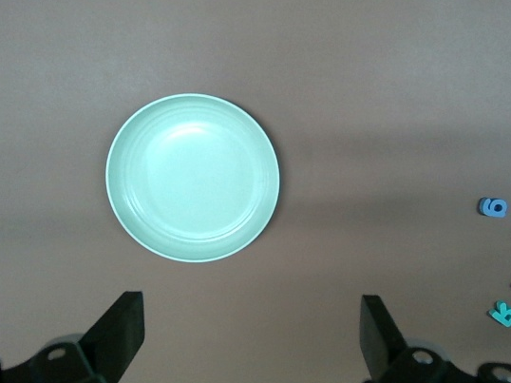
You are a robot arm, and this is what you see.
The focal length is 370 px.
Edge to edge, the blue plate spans 7.8 inches.
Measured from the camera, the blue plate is 17.6 inches away.
